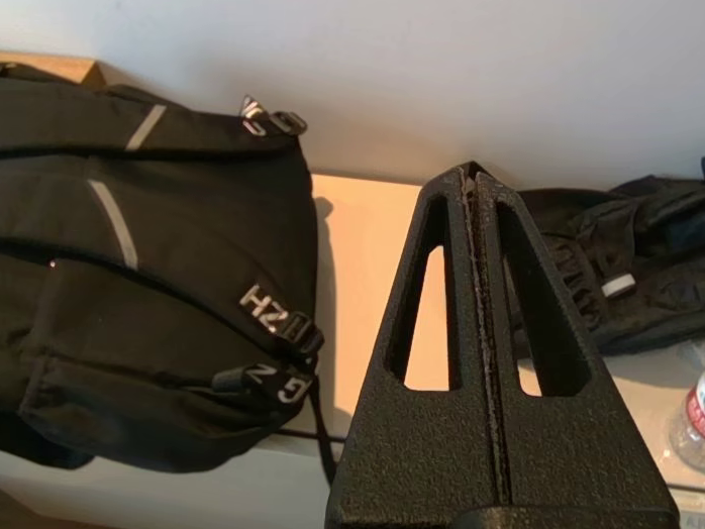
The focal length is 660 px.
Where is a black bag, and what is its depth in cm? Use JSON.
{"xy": [43, 234], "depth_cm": 46.7}
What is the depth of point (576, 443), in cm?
7.6
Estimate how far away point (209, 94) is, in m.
0.78
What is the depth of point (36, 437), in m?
0.50
